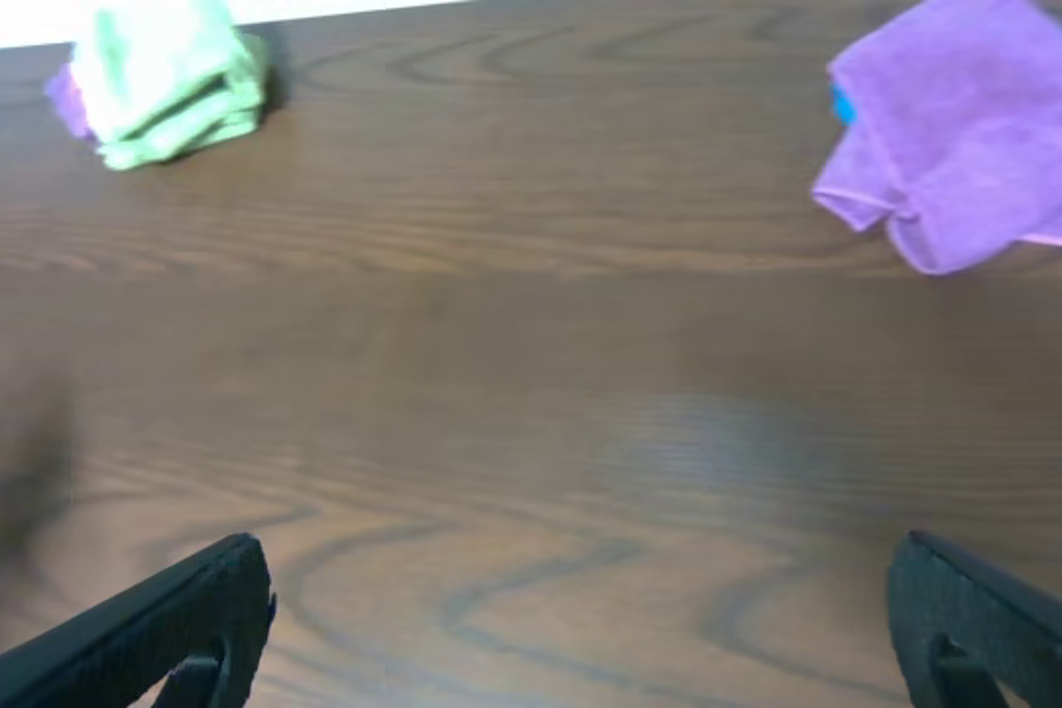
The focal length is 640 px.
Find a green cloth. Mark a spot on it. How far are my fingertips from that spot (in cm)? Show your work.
Where the fingertips would meet: pixel (567, 585), depth: about 9.5 cm
Green cloth: pixel (170, 69), depth: about 55.8 cm
Forward = object depth - fingertip depth = 55.8 - 9.5 = 46.3 cm
Right of the fingertips: about -35.2 cm
Down from the fingertips: about -28.3 cm
Straight-line distance = sqrt(forward^2 + right^2 + down^2) = sqrt(46.3^2 + (-35.2)^2 + (-28.3)^2) = 64.7 cm
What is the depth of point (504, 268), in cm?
44.8
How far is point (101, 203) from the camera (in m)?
0.58
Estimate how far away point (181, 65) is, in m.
0.56
